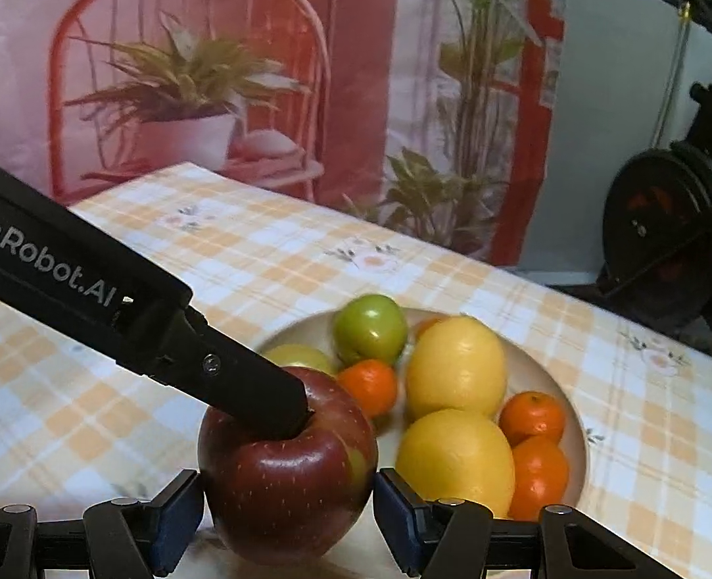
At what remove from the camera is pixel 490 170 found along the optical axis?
2.999ft

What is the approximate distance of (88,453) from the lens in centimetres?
22.6

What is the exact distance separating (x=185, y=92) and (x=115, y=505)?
65.4 centimetres

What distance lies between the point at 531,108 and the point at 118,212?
76.7cm

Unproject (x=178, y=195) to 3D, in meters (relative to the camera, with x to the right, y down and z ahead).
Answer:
(-0.201, -0.113, 0.537)

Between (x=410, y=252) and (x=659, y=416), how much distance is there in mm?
264

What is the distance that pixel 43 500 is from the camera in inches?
7.66

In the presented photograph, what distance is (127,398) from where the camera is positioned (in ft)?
0.868

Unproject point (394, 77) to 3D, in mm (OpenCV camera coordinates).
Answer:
(70, -348, 751)

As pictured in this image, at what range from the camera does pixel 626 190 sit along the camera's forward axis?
4.030ft

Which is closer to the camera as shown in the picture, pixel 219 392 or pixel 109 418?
pixel 219 392

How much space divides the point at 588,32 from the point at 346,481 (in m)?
1.466

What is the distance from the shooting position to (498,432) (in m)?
0.196

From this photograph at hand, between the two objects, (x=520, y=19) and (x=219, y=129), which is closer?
(x=219, y=129)

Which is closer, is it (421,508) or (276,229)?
(421,508)

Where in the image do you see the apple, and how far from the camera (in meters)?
(288, 476), 0.117 meters

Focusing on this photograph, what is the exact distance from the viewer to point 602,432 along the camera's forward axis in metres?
0.277

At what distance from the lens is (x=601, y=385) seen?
318 mm
